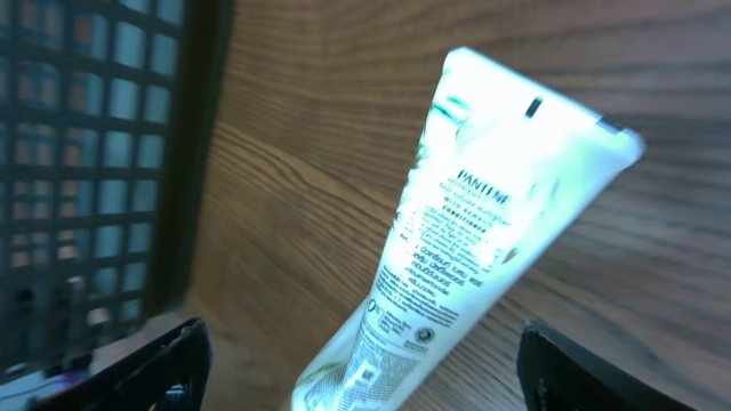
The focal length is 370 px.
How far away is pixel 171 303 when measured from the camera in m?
0.366

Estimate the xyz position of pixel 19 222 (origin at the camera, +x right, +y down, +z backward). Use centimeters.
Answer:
(-22.0, 1.2, -23.6)

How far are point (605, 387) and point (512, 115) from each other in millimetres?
94

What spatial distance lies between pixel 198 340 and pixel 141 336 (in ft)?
1.443

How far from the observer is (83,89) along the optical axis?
9.42 inches

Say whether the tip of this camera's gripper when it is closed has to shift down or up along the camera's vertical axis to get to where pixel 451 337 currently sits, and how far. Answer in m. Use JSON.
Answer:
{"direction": "down", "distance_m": 0.019}

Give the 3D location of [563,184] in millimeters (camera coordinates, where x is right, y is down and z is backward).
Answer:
(69, -7, -125)

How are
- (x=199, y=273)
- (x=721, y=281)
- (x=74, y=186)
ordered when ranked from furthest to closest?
(x=199, y=273) > (x=74, y=186) > (x=721, y=281)

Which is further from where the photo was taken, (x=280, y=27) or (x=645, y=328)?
(x=280, y=27)

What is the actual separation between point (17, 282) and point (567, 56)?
346mm

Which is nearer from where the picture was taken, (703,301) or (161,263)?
(703,301)

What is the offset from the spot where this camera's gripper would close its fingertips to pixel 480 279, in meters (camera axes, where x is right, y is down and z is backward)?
(0.043, -0.007, -0.041)

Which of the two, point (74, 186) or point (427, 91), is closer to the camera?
point (427, 91)

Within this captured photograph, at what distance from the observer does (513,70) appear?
0.161 m

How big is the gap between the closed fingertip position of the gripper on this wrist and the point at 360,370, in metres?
0.068

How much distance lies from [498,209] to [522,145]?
2.4 cm

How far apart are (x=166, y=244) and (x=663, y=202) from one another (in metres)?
0.346

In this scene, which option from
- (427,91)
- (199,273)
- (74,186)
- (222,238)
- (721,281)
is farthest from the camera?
(199,273)

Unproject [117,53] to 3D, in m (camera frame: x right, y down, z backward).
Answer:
(-0.165, -0.101, -0.247)

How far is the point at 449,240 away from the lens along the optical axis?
135mm

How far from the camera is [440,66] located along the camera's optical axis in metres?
0.184

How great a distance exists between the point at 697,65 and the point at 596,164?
0.046 m

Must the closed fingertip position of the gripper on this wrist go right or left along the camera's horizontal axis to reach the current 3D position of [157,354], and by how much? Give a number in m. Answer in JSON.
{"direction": "left", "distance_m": 0.040}

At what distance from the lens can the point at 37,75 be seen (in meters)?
0.218

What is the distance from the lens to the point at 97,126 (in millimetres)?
252

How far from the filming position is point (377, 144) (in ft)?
0.687

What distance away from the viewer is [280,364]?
26.8cm
